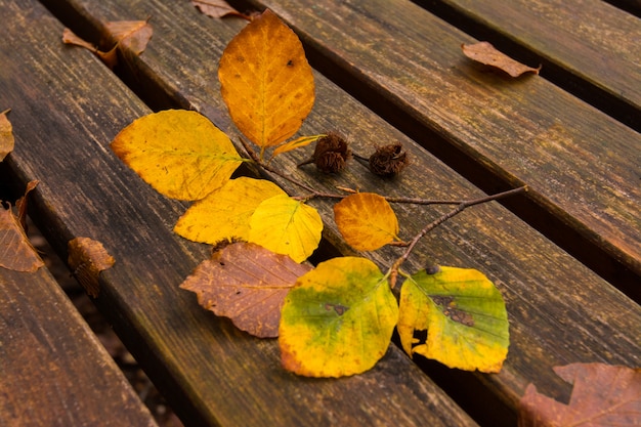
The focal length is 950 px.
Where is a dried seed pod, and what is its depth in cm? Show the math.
Location: (330, 154)
Endpoints: (298, 165), (346, 141)
Span in pixels = √((346 − 298)² + (165 − 141)²) = 54 px
Actual span ≈ 2.7 cm
Distance from the camera = focal length × actual span ÷ span in pixels = 950 × 2.7 ÷ 54 = 47.5 cm
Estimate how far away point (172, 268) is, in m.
0.438
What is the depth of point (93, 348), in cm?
41.3
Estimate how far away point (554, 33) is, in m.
0.605
